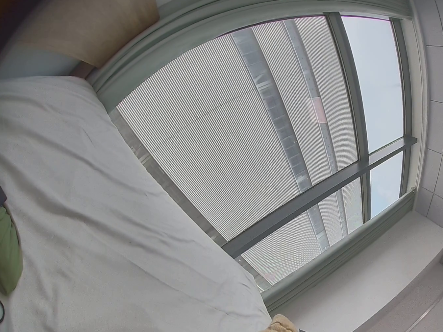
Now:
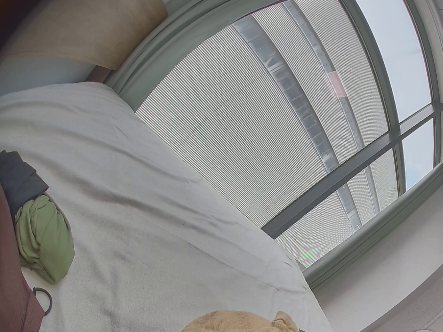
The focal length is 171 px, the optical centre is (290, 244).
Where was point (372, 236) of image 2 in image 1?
[334, 261]
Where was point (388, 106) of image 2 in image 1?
[360, 137]
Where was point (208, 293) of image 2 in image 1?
[146, 317]
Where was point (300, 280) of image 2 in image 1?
[256, 303]
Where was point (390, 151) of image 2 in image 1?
[357, 179]
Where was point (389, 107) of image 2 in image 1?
[361, 138]
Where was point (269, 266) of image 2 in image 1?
[222, 288]
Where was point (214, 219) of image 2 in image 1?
[167, 236]
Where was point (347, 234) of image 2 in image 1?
[309, 258]
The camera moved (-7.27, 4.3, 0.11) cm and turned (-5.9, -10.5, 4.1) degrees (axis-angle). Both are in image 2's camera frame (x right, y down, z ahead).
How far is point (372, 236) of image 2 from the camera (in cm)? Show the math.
Match in image 1: (334, 261)
Lens distortion: too large to triangulate
Estimated depth ≈ 199.5 cm
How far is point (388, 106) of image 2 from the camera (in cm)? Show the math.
Match in image 1: (360, 137)
Lens distortion: too large to triangulate
Estimated depth ≈ 117.8 cm
